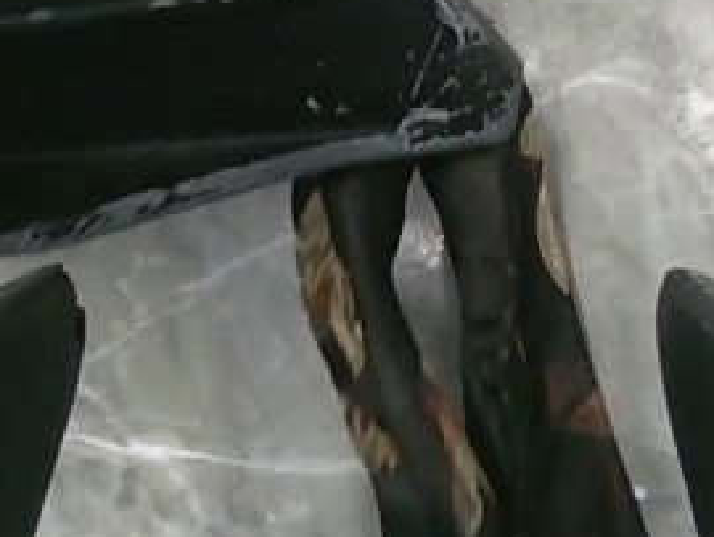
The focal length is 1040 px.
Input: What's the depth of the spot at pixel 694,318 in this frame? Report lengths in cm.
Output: 13.3 cm.
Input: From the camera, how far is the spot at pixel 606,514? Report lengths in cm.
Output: 17.1 cm.
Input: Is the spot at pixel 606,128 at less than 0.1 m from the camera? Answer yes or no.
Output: No.
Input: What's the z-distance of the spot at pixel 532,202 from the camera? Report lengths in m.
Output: 0.158 m.
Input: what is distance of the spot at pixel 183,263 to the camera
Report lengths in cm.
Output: 21.0 cm.
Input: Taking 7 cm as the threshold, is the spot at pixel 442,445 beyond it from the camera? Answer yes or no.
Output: Yes.
